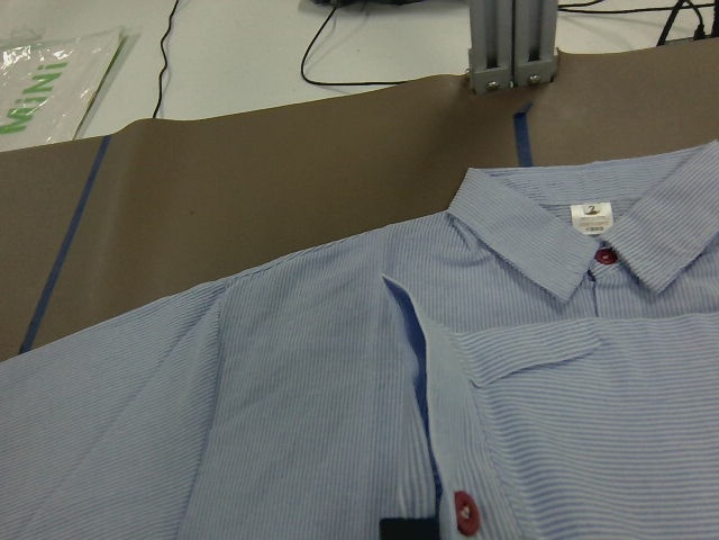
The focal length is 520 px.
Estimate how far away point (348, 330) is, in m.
0.354
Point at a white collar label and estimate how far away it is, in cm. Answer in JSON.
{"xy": [592, 214], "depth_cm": 35.5}
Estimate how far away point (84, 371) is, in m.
0.385
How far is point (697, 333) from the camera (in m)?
0.300
